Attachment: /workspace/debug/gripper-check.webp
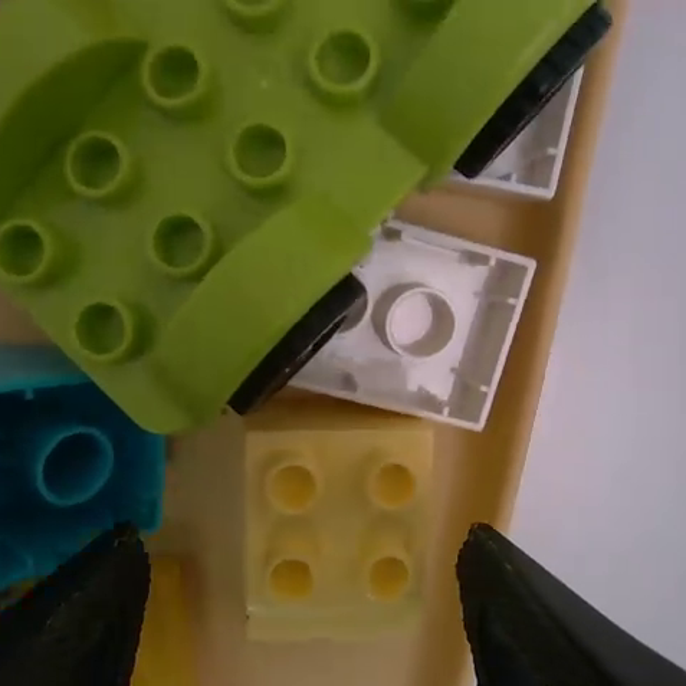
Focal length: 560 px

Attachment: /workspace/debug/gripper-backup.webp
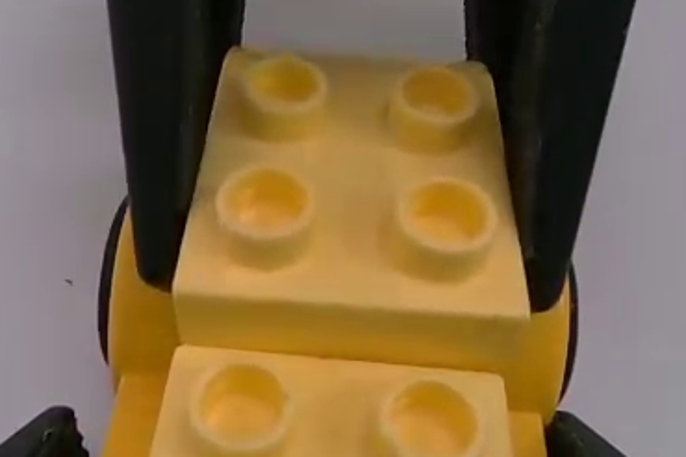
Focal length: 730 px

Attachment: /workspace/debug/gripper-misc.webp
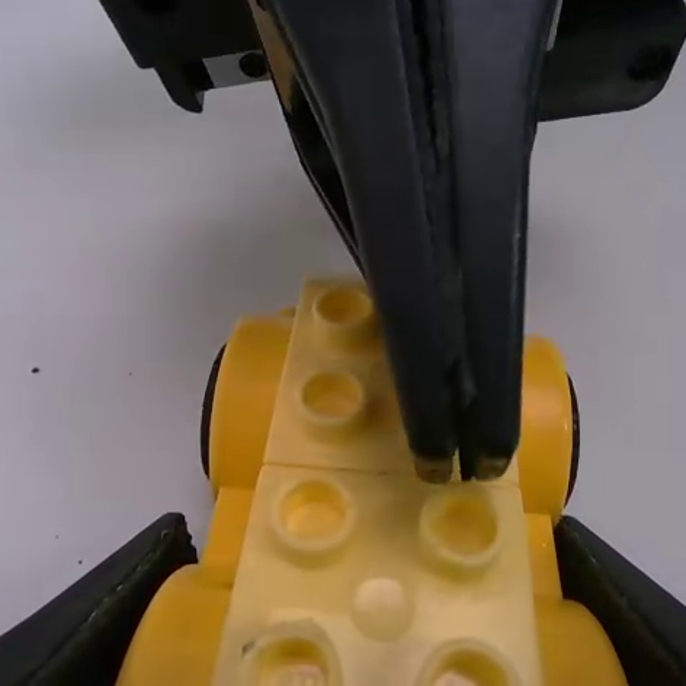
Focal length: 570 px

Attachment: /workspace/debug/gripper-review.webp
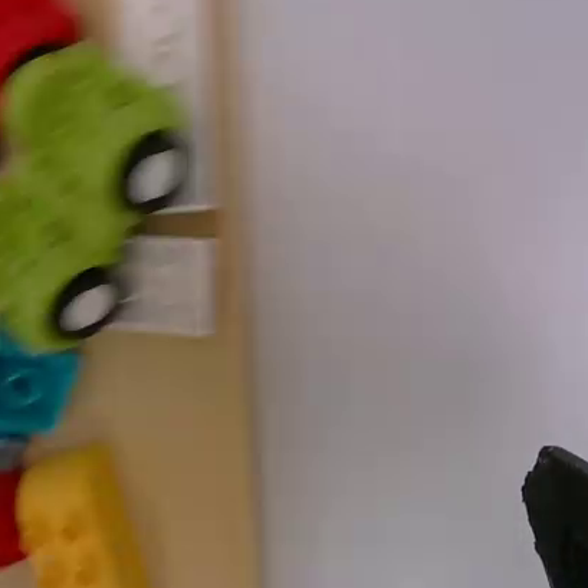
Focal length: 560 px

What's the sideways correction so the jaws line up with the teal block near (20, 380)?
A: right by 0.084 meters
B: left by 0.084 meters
B
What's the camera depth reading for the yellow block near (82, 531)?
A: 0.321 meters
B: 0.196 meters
B
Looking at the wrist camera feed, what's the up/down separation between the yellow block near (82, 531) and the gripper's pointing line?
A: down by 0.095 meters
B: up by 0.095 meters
A
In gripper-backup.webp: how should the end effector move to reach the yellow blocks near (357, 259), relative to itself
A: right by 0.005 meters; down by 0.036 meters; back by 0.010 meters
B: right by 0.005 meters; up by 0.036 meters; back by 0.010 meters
B
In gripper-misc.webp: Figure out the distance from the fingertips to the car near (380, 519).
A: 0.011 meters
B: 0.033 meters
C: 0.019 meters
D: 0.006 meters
B
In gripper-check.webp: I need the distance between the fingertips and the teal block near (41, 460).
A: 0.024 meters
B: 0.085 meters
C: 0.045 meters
C
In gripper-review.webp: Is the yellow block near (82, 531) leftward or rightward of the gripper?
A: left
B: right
A
